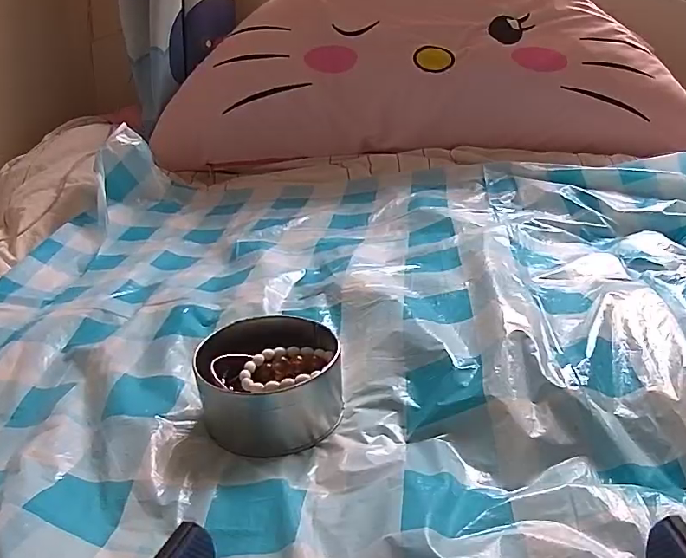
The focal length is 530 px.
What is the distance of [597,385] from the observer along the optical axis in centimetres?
30.0

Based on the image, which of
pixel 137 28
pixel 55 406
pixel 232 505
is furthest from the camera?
pixel 137 28

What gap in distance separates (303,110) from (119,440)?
809mm

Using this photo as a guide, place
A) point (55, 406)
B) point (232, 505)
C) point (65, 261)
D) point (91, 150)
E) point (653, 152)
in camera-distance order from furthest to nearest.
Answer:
point (91, 150) > point (653, 152) > point (65, 261) > point (55, 406) > point (232, 505)

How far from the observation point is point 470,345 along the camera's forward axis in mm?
368

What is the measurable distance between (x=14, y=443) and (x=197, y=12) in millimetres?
1013

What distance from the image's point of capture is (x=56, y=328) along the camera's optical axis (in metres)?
0.487

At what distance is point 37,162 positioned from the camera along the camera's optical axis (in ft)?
2.952

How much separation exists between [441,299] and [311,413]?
0.175 meters

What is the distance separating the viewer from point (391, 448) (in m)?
0.297

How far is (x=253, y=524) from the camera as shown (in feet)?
0.815

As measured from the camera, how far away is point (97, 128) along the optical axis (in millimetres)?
997

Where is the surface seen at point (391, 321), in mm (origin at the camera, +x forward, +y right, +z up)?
(417, 38, -34)

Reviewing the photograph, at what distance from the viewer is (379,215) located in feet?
2.449

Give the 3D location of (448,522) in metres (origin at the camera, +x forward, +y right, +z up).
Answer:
(0.226, 0.047, -0.112)

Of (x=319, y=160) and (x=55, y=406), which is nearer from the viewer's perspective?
(x=55, y=406)

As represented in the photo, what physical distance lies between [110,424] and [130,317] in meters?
0.187

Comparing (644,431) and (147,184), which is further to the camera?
(147,184)

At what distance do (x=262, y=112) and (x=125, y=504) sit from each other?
864mm

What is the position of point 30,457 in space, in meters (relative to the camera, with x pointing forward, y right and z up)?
(0.298, -0.214, -0.105)

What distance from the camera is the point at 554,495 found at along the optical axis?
22.7 cm

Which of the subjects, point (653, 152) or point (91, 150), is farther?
point (91, 150)

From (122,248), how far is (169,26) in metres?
0.573
